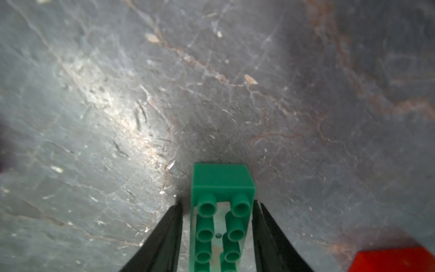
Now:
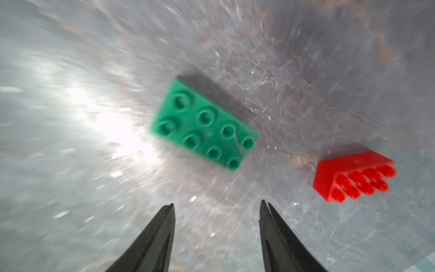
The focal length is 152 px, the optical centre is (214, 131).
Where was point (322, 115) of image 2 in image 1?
[370, 210]
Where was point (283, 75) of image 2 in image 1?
[333, 172]
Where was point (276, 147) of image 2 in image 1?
[312, 235]
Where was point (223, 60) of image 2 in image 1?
[271, 156]
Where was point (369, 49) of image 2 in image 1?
out of view
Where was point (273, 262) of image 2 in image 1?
on the gripper
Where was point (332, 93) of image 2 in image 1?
[386, 191]
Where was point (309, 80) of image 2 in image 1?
[362, 177]
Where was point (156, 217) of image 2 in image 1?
on the gripper
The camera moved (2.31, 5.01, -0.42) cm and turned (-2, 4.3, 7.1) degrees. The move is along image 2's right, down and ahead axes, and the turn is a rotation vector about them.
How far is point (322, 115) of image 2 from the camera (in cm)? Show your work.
In image 1: (370, 210)
Lens distortion: small, but non-square pixels can throw off triangulation
Estimated depth ≈ 13.1 cm
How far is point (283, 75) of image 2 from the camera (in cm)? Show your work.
In image 1: (333, 172)
Lens distortion: small
With the camera's turn undone = (333, 172) rotated by (2, -4.3, -7.1) degrees = (318, 151)
Shift in y = 151 - 75 = 76 px
Pixels from centre = 151 - 131 = 20 px
Depth = (focal length × move down - pixels from centre × move ahead) / shift = (152 × 5.01 - 20 × (-0.42)) / 76 = (761.52 - (-8.4)) / 76 = 769.92 / 76 = 10.1 cm
